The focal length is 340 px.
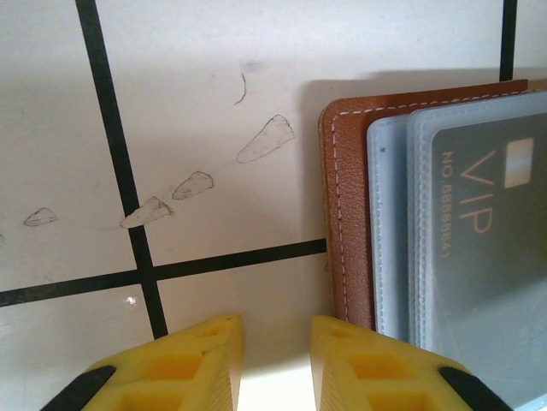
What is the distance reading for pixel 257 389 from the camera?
0.325ft

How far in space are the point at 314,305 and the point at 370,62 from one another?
0.214 ft

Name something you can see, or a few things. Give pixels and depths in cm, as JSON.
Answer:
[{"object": "cloudy sleeve", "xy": [391, 214], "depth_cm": 8.1}]

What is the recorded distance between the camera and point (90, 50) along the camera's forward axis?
0.072 m

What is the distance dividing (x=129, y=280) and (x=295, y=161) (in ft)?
0.169

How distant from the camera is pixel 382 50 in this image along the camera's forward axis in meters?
0.082

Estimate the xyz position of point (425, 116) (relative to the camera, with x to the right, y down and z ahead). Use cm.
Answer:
(3.3, -2.0, 7.2)

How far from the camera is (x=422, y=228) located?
0.079 meters

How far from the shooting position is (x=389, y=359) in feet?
0.227

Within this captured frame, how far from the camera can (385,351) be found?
2.74 inches

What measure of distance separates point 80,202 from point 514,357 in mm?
124

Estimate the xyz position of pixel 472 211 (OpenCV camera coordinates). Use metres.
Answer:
(0.048, 0.001, 0.081)

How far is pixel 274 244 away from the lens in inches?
3.51

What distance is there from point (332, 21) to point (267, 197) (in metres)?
0.044

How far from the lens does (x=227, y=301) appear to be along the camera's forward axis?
91 millimetres
